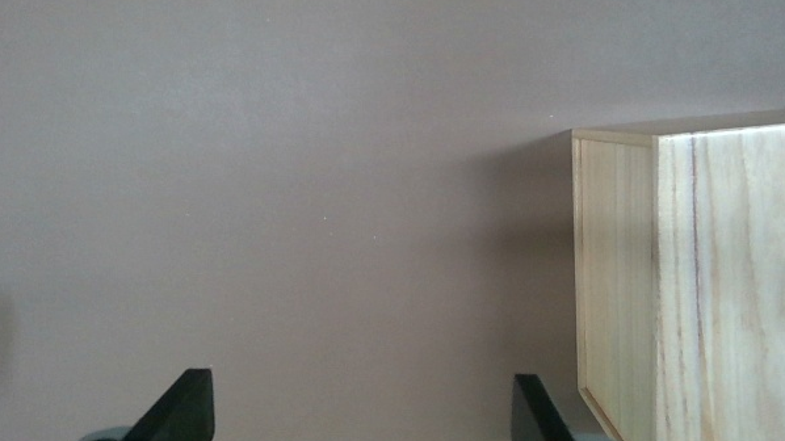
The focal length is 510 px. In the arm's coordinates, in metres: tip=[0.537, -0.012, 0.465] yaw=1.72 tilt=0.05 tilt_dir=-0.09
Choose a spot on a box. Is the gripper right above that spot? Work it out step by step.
Box: at (708, 310)
Where the gripper would land: (392, 208)
Error right in the image ≈ 0.274 m
Error up in the image ≈ -0.063 m
Image right, in the arm's axes = (cos(yaw), sin(yaw)) = (cos(1.72), sin(1.72)) = (-0.149, 0.989)
Image up, in the arm's axes = (-sin(yaw), cos(yaw)) = (-0.989, -0.149)
Move = error right * image right + error up * image up = 0.274 * (-0.149, 0.989) + (-0.063) * (-0.989, -0.149) = (0.021, 0.280) m
Target = tip + move = (0.537, -0.012) + (0.021, 0.280) = (0.558, 0.268) m
Distance to move = sqrt(0.021^2 + 0.280^2) = 0.281 m
Lined up (within 0.02 m)? 0.281 >= 0.02, so no
